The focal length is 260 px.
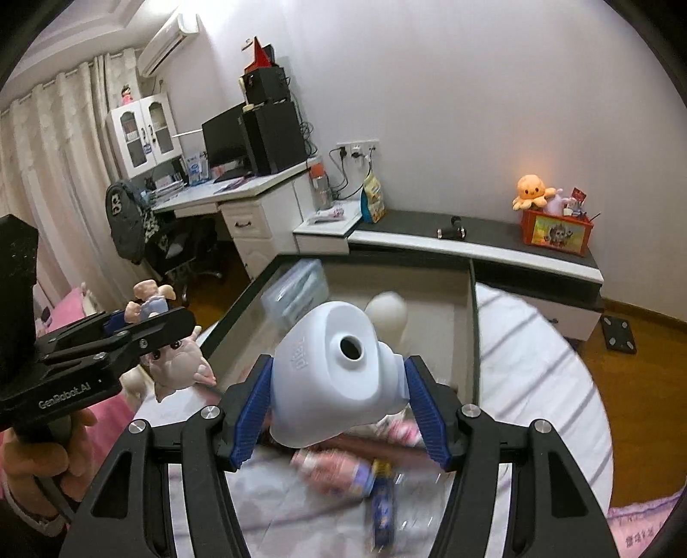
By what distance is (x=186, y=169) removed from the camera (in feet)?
6.322

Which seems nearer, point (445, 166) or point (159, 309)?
point (159, 309)

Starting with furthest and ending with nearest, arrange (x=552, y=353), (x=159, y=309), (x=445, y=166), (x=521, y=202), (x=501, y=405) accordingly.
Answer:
(x=445, y=166)
(x=521, y=202)
(x=552, y=353)
(x=501, y=405)
(x=159, y=309)

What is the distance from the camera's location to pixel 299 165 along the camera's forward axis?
125.5 cm

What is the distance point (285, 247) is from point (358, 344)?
49.36 inches

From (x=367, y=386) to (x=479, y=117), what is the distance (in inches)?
50.27

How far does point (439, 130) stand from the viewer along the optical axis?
3.244 ft

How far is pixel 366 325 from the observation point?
0.097 meters

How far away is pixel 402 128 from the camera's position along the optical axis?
1.066m

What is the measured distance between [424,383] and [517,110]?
1285 mm

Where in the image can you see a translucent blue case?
(296, 286)

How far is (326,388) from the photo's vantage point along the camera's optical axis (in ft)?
0.264

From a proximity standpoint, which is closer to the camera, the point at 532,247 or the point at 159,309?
the point at 159,309

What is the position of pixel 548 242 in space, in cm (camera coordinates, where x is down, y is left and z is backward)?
(-21.7, -88.7, -84.2)

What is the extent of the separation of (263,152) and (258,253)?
0.515m

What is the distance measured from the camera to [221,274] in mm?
1892

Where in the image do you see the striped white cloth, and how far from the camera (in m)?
(541, 369), 0.211 m

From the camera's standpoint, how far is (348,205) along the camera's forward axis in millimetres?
1380

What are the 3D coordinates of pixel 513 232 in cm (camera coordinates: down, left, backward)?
(-28.1, -79.8, -99.3)
